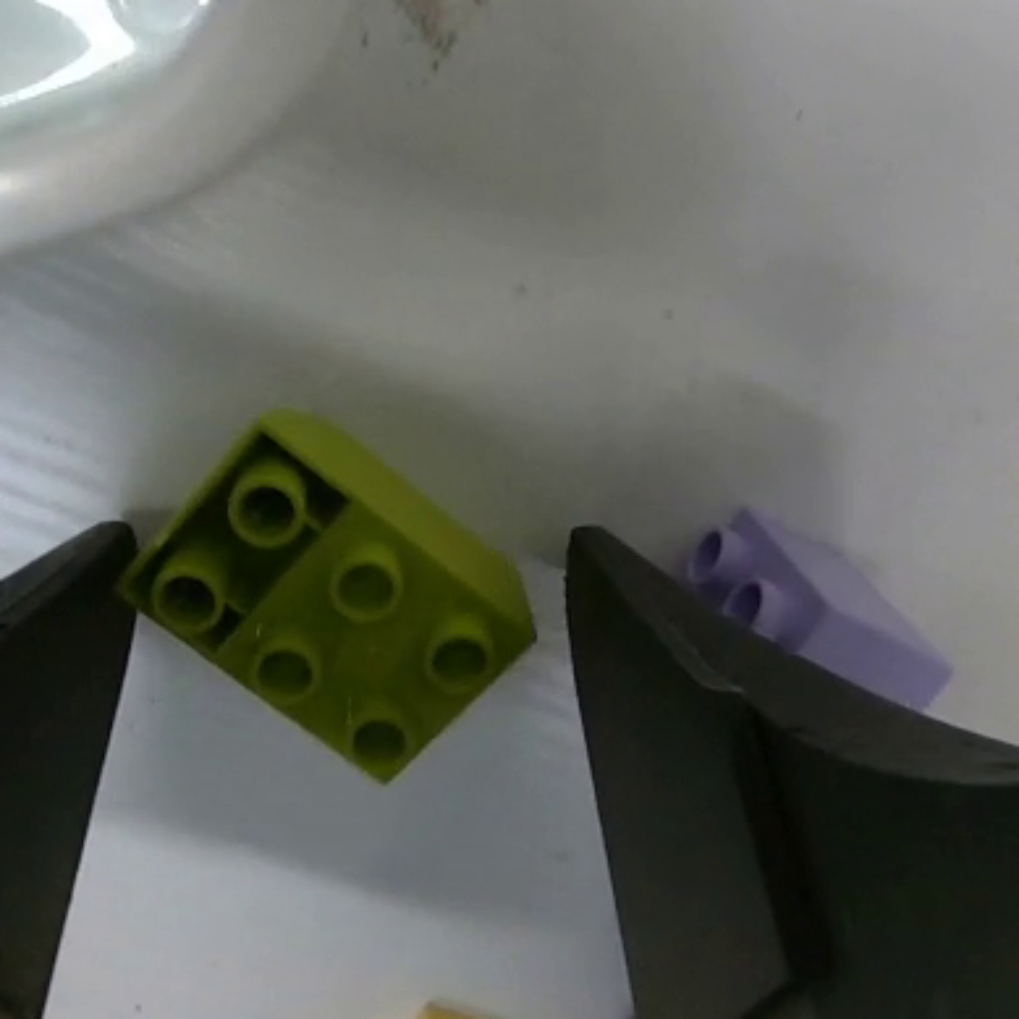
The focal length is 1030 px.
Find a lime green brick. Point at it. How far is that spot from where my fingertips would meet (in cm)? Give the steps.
Where the fingertips would meet: pixel (347, 549), depth: about 14.9 cm
Lime green brick: pixel (307, 569), depth: about 12.4 cm
Ahead = object depth - fingertip depth = 12.4 - 14.9 = -2.5 cm
Right of the fingertips: about -0.4 cm
Down from the fingertips: about -0.1 cm
Distance = sqrt(ahead^2 + right^2 + down^2) = sqrt((-2.5)^2 + (-0.4)^2 + (-0.1)^2) = 2.5 cm
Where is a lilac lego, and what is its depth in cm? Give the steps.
Pixel: (792, 588)
Edge pixels: (705, 537), (948, 682)
Apparent span = sqrt((948 - 705)^2 + (682 - 537)^2) = 283 px
True span: about 3.6 cm
Distance = focal length * true span / apparent span = 1030 * 3.6 / 283 = 13.1 cm
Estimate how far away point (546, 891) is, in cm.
17.1
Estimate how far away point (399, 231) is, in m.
0.14
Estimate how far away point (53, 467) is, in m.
0.15
